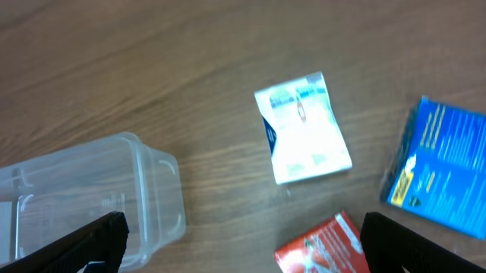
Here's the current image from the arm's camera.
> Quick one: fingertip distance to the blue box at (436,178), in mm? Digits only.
230
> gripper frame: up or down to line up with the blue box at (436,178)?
down
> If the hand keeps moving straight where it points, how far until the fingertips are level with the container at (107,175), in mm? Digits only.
236
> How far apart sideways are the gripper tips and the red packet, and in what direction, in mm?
right by 83
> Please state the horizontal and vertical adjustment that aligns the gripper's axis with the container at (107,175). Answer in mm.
left by 202 and down by 136
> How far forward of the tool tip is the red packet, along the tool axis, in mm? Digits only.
103
